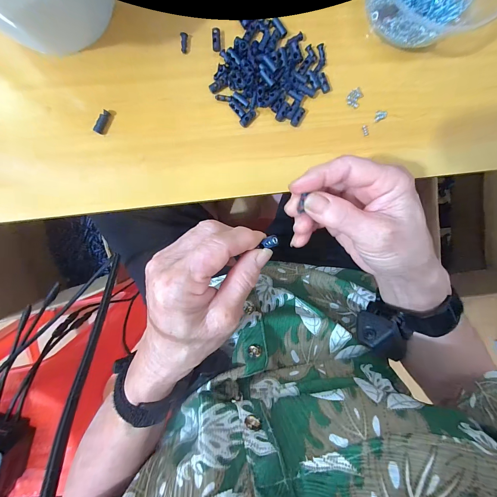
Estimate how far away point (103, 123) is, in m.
0.251
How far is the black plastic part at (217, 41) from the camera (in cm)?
25.4
